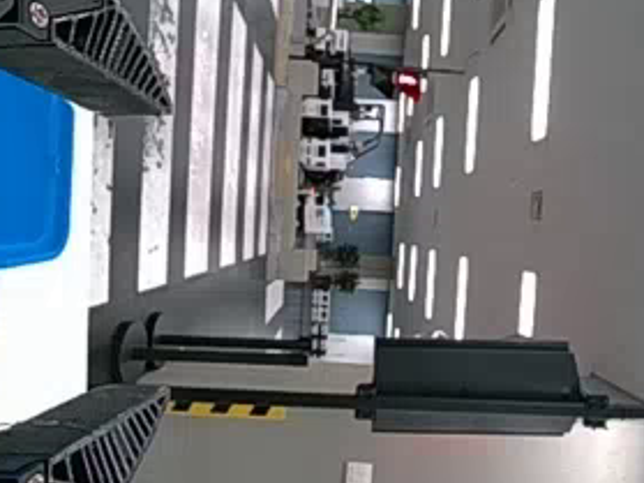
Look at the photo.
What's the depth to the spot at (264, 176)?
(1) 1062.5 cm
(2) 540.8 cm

(2) 540.8 cm

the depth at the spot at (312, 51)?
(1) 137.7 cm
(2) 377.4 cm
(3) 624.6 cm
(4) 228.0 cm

(3) 624.6 cm

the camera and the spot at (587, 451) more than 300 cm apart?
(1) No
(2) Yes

(1) No

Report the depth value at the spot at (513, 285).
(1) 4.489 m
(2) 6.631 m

(1) 4.489 m

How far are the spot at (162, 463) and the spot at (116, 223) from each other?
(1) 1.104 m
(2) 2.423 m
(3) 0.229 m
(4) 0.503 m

(1) 1.104 m

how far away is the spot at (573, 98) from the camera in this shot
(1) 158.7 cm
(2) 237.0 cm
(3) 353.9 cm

(3) 353.9 cm

